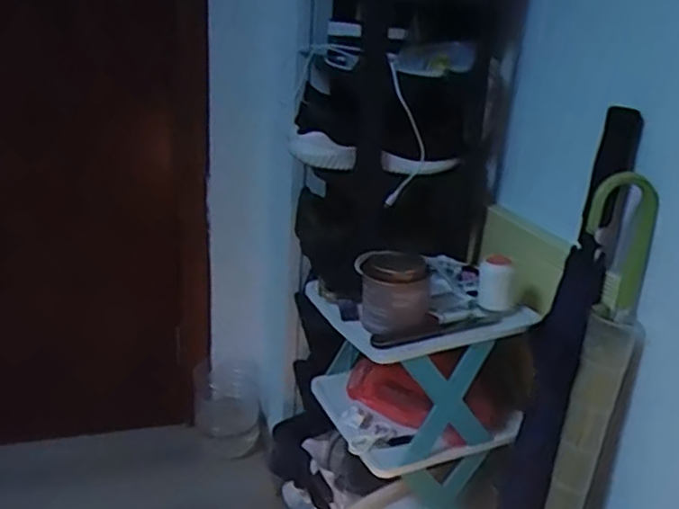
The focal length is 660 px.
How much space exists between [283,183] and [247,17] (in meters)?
0.341

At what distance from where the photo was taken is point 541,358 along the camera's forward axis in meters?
0.859

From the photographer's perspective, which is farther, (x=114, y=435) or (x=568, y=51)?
(x=114, y=435)

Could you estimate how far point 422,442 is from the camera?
2.767 ft

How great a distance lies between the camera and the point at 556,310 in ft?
2.768

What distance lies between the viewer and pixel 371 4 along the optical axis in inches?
34.46

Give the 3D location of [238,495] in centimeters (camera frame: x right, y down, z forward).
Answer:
(-20.3, 48.3, 132.6)

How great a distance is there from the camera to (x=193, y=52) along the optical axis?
1229 millimetres

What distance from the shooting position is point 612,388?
0.783 m

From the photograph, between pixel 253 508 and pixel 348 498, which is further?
pixel 253 508

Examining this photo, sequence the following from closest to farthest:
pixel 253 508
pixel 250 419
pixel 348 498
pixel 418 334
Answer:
pixel 418 334 → pixel 348 498 → pixel 253 508 → pixel 250 419

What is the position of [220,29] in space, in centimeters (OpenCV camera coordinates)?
(-23.3, -44.1, 129.3)

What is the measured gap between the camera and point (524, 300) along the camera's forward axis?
96.7cm

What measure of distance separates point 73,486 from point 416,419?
80.1cm

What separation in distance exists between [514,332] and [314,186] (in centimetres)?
43.6

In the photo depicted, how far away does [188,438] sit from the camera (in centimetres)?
142.1

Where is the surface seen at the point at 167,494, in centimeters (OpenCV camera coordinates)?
(-34.6, 48.4, 133.2)

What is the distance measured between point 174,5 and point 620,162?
768 mm

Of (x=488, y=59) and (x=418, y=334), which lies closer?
(x=418, y=334)

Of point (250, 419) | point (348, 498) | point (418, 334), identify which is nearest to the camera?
point (418, 334)

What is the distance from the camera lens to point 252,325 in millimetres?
1485

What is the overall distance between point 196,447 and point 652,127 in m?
1.064

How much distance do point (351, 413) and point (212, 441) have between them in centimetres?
60.9
